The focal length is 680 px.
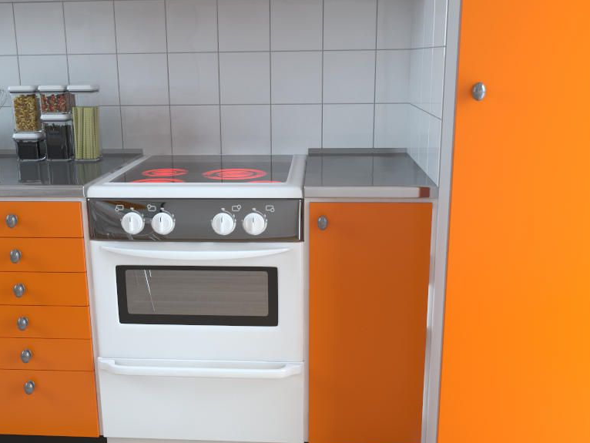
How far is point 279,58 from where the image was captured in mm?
2452

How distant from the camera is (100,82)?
249cm

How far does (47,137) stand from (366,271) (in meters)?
1.22

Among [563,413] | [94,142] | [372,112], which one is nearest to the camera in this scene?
[563,413]

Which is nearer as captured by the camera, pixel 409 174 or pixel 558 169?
pixel 558 169

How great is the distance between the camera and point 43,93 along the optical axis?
2296mm

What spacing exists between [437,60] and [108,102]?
4.09ft

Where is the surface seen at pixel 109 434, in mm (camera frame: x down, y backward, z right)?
(658, -2078, -573)

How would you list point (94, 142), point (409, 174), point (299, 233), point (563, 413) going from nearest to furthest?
point (563, 413), point (299, 233), point (409, 174), point (94, 142)

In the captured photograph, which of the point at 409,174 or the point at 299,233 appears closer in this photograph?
the point at 299,233

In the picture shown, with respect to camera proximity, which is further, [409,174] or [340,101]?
[340,101]

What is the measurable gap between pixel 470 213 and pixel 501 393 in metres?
0.47

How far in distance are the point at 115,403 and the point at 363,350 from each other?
771mm

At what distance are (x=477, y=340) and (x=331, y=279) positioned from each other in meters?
0.44

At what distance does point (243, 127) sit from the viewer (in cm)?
251

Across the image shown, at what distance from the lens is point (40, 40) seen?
2465mm

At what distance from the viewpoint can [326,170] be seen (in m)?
2.12

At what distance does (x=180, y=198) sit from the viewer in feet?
6.25

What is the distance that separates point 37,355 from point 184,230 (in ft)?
2.02

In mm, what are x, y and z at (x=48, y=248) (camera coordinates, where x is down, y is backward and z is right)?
(78, -1944, -713)

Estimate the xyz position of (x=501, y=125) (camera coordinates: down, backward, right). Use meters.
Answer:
(-0.22, -1.56, 0.46)

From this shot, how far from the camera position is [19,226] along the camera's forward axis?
1.93m

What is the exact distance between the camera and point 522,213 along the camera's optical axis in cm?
160
